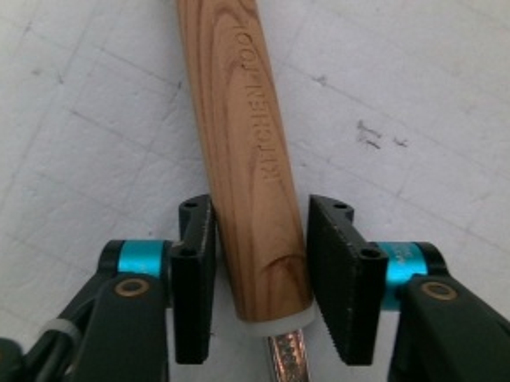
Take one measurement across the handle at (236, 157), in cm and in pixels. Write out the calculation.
Actual size ≈ 1.7 cm
Endpoints: (206, 164), (285, 148)
Size in pixels = sqrt((285 - 206)^2 + (164 - 148)^2) = 81 px
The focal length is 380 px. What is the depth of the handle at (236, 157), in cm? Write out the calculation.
Depth = focal length * actual size / size in pixels = 380 * 1.7 / 81 = 8.0 cm
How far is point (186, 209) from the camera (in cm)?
8.9
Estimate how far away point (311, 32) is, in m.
0.108
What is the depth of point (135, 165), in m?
0.107
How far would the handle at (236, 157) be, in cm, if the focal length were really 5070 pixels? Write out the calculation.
Depth = focal length * actual size / size in pixels = 5070 * 1.7 / 81 = 106.4 cm
